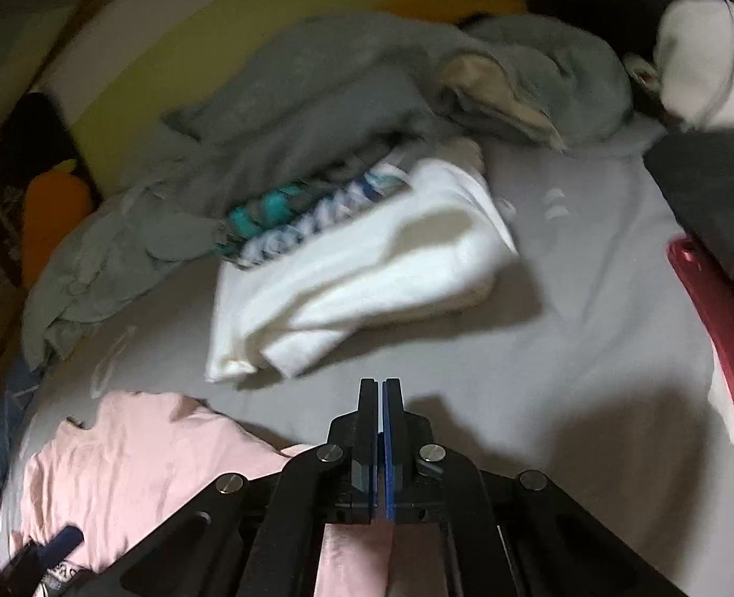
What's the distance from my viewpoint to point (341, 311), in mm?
Estimated at 152 mm.

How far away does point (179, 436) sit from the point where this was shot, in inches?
Roughly 7.2 in from the viewpoint.

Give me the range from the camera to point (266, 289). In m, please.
Estimated at 0.178 m.

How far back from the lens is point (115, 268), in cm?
Its depth is about 51.5 cm.

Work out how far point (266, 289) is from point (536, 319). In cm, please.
Somewhere around 14.5 cm.

